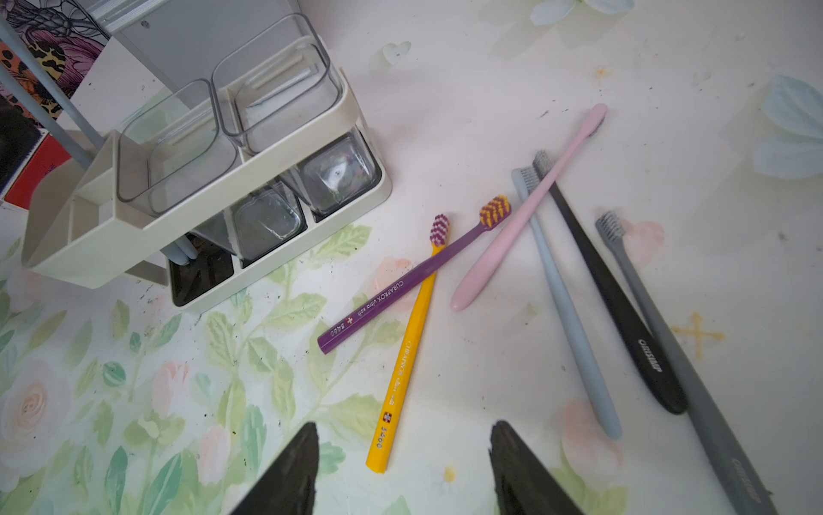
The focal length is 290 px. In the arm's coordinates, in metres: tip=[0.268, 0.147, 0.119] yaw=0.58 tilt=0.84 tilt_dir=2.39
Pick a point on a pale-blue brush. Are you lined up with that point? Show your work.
Pale-blue brush: pixel (569, 311)
Spot straight below the gripper: (448, 406)
Gap right in the image ≈ 0.086 m
Gap up in the image ≈ 0.058 m
Image right, in the arm's axes = (cos(yaw), sin(yaw)) = (cos(0.58), sin(0.58)) = (0.836, 0.548)
Image up, in the arm's axes = (-sin(yaw), cos(yaw)) = (-0.548, 0.836)
Move = gap right × image right + gap up × image up = 0.086 × (0.836, 0.548) + 0.058 × (-0.548, 0.836) = (0.040, 0.096) m
Goal = tip + move = (0.268, 0.147) + (0.040, 0.096) = (0.308, 0.243) m
Distance to move = √(0.040² + 0.096²) = 0.104 m
Lined up (within 0.02 m)? 0.104 ≥ 0.02, so no
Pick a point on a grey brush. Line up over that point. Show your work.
Grey brush: pixel (676, 370)
Spot straight below the gripper: (448, 406)
Gap right in the image ≈ 0.138 m
Gap up in the image ≈ 0.022 m
Image right, in the arm's axes = (cos(yaw), sin(yaw)) = (cos(0.58), sin(0.58)) = (0.836, 0.548)
Image up, in the arm's axes = (-sin(yaw), cos(yaw)) = (-0.548, 0.836)
Move = gap right × image right + gap up × image up = 0.138 × (0.836, 0.548) + 0.022 × (-0.548, 0.836) = (0.103, 0.094) m
Goal = tip + move = (0.268, 0.147) + (0.103, 0.094) = (0.371, 0.241) m
Distance to move = √(0.103² + 0.094²) = 0.139 m
Already lined up (within 0.02 m)? 0.139 ≥ 0.02, so no
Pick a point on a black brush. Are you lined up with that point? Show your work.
Black brush: pixel (610, 290)
Spot straight below the gripper: (448, 406)
Gap right in the image ≈ 0.113 m
Gap up in the image ≈ 0.070 m
Image right, in the arm's axes = (cos(yaw), sin(yaw)) = (cos(0.58), sin(0.58)) = (0.836, 0.548)
Image up, in the arm's axes = (-sin(yaw), cos(yaw)) = (-0.548, 0.836)
Move = gap right × image right + gap up × image up = 0.113 × (0.836, 0.548) + 0.070 × (-0.548, 0.836) = (0.056, 0.120) m
Goal = tip + move = (0.268, 0.147) + (0.056, 0.120) = (0.324, 0.267) m
Distance to move = √(0.056² + 0.120²) = 0.132 m
Lined up (within 0.02 m)? 0.132 ≥ 0.02, so no
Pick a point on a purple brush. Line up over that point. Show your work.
Purple brush: pixel (400, 285)
Spot straight below the gripper: (448, 406)
Gap right in the image ≈ -0.032 m
Gap up in the image ≈ 0.079 m
Image right, in the arm's axes = (cos(yaw), sin(yaw)) = (cos(0.58), sin(0.58)) = (0.836, 0.548)
Image up, in the arm's axes = (-sin(yaw), cos(yaw)) = (-0.548, 0.836)
Move = gap right × image right + gap up × image up = -0.032 × (0.836, 0.548) + 0.079 × (-0.548, 0.836) = (-0.070, 0.049) m
Goal = tip + move = (0.268, 0.147) + (-0.070, 0.049) = (0.198, 0.196) m
Distance to move = √((-0.070)² + 0.049²) = 0.085 m
Already lined up (within 0.02 m)? 0.085 ≥ 0.02, so no
